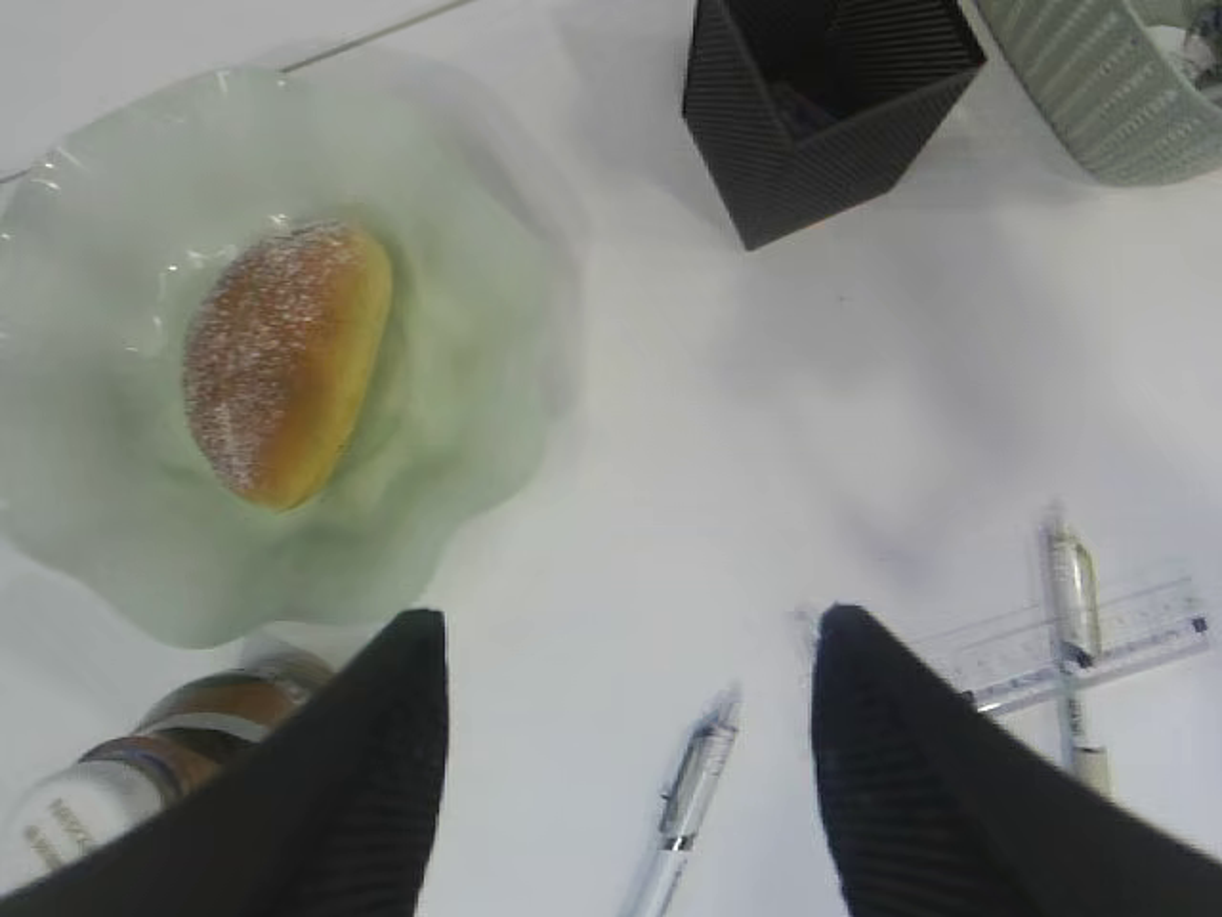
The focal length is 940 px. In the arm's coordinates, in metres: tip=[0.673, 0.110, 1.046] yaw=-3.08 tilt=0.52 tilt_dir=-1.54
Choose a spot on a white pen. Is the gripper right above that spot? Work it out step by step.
White pen: pixel (694, 788)
Spot straight below the gripper: (610, 603)
Error right in the picture: about 0.033 m
Error up in the picture: about -0.069 m
Picture right, in the arm's axes = (cos(yaw), sin(yaw)) = (cos(-3.08), sin(-3.08)) = (-0.998, -0.062)
Picture up, in the arm's axes = (-sin(yaw), cos(yaw)) = (0.062, -0.998)
Move = error right * picture right + error up * picture up = 0.033 * (-0.998, -0.062) + (-0.069) * (0.062, -0.998) = (-0.037, 0.067) m
New position = tip + move = (0.673, 0.110) + (-0.037, 0.067) = (0.636, 0.177) m
Distance to move = sqrt((-0.037)^2 + 0.067^2) = 0.077 m
Lined up (within 0.02 m)? 0.077 >= 0.02, so no
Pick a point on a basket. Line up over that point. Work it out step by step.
Basket: pixel (1121, 109)
Spot straight below the gripper: (610, 603)
Error right in the picture: about 0.194 m
Error up in the picture: about 0.190 m
Picture right, in the arm's axes = (cos(yaw), sin(yaw)) = (cos(-3.08), sin(-3.08)) = (-0.998, -0.062)
Picture up, in the arm's axes = (-sin(yaw), cos(yaw)) = (0.062, -0.998)
Move = error right * picture right + error up * picture up = 0.194 * (-0.998, -0.062) + 0.190 * (0.062, -0.998) = (-0.182, -0.202) m
New position = tip + move = (0.673, 0.110) + (-0.182, -0.202) = (0.491, -0.092) m
Distance to move = sqrt((-0.182)^2 + (-0.202)^2) = 0.272 m
Lined up to begin with (within 0.02 m)? 0.272 >= 0.02, so no
